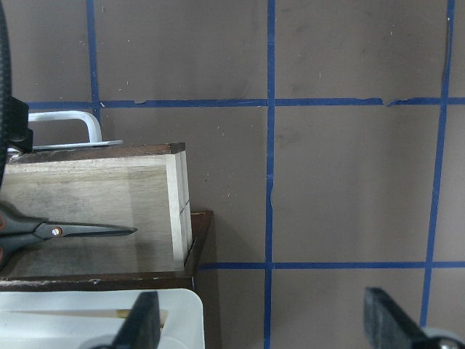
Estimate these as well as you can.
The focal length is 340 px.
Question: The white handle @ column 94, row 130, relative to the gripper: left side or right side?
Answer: left

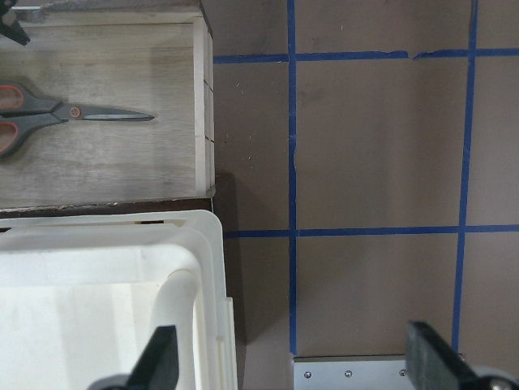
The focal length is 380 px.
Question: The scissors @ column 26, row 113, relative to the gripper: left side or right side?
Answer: left

